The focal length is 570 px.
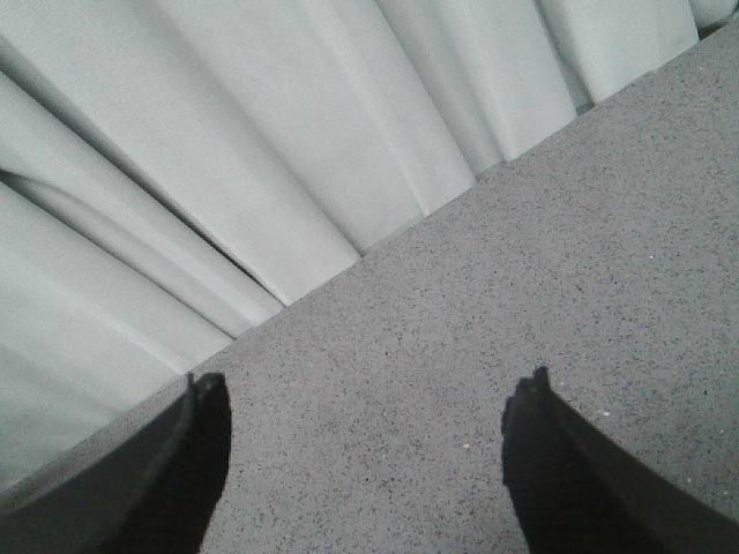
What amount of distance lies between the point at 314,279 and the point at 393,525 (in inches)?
10.91

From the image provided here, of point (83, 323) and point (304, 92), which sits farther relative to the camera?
point (83, 323)

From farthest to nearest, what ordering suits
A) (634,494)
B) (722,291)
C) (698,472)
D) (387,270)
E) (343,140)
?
(387,270), (343,140), (722,291), (698,472), (634,494)

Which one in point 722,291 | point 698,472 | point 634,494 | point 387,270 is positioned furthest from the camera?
point 387,270

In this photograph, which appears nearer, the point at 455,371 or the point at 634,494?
the point at 634,494

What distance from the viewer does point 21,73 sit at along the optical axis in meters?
0.426

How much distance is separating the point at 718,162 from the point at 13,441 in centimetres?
78.5

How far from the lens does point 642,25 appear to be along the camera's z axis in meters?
0.582

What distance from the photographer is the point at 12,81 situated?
16.95 inches

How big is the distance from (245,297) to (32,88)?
0.280 metres

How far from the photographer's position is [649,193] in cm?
54.1

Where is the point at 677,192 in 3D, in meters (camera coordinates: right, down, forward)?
(0.282, -0.057, 0.529)

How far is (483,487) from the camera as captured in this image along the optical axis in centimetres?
44.6

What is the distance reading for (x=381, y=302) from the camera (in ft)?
1.974

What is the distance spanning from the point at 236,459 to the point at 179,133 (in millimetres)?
316

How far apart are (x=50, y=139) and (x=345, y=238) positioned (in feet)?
1.013

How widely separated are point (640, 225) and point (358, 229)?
290mm

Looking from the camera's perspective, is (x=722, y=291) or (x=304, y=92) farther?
(x=304, y=92)

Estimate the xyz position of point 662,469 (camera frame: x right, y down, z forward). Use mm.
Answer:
(203, 150, 401)

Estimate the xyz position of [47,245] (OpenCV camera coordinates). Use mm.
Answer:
(-284, -8, 506)

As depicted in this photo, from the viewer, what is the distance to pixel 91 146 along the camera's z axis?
0.477m

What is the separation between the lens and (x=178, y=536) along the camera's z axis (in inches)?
3.41

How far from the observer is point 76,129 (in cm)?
46.5
